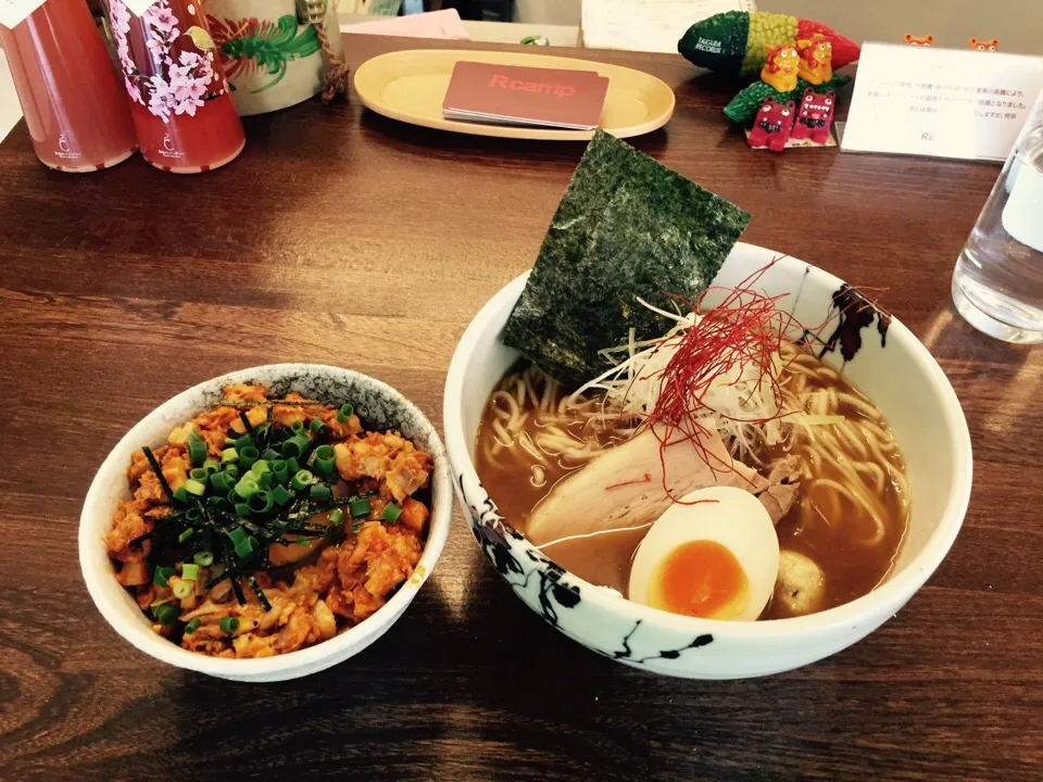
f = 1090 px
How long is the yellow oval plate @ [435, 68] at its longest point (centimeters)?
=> 20.7 centimeters
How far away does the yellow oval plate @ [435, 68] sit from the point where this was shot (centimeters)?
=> 73.8 centimeters
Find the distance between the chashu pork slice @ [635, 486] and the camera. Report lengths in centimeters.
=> 41.3 centimeters
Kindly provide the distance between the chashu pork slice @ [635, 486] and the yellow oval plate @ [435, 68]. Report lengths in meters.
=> 0.426 meters
